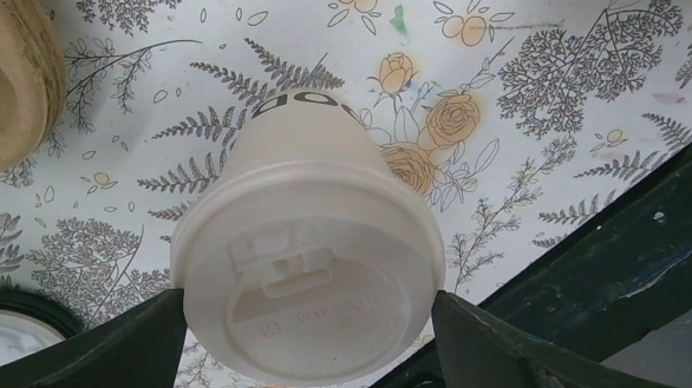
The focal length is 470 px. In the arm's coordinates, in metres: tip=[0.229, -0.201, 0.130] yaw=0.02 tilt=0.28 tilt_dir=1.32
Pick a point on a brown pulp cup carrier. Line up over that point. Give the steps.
Brown pulp cup carrier: at (5, 60)
Going straight down, the gripper lands at: (310, 300)
Error right in the picture ≈ -0.096 m
Error up in the picture ≈ 0.065 m
Picture right, in the arm's axes = (cos(yaw), sin(yaw)) = (cos(0.02), sin(0.02)) = (1.000, 0.020)
Picture up, in the arm's axes = (-sin(yaw), cos(yaw)) = (-0.020, 1.000)
Move = error right · picture right + error up · picture up = -0.096 · (1.000, 0.020) + 0.065 · (-0.020, 1.000) = (-0.097, 0.063) m
Goal = tip + move = (0.229, -0.201) + (-0.097, 0.063) = (0.132, -0.138) m
Length of the move = √((-0.097)² + 0.063²) = 0.116 m
Already lined up (within 0.02 m)? 0.116 ≥ 0.02, so no
